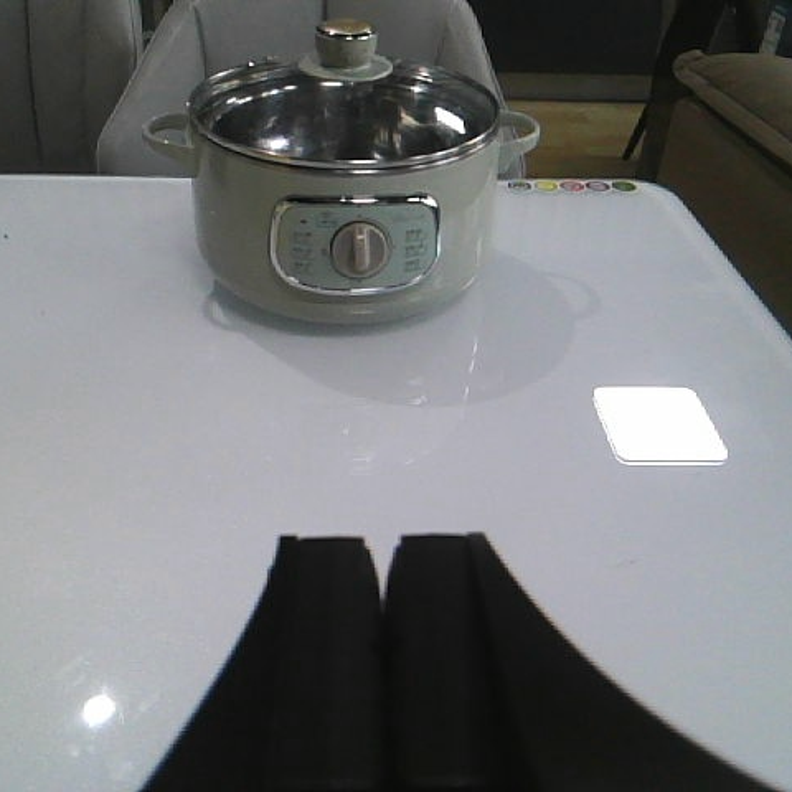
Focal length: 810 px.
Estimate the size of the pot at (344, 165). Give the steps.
Actual span ≈ 25.6 cm
Opposite edges: (189, 99), (484, 257)
Apparent span = √((484 - 189)² + (257 - 99)²) = 335 px
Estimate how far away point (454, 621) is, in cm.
9.9
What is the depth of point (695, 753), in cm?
7.1
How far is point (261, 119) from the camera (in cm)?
62.8
